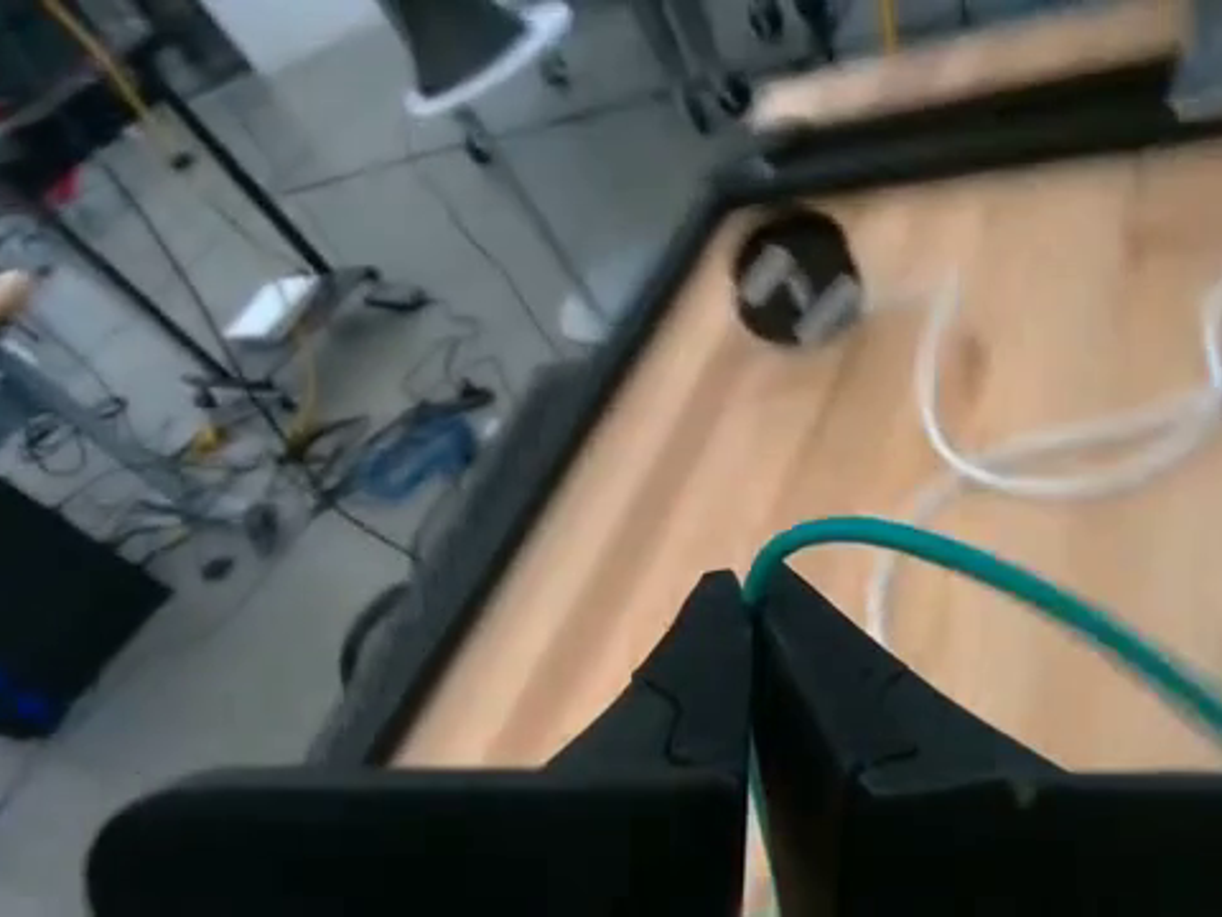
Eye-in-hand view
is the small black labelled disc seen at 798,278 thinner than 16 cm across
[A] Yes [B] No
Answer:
[A] Yes
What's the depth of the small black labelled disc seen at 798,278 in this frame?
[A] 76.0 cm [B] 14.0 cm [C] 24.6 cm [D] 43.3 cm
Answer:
[D] 43.3 cm
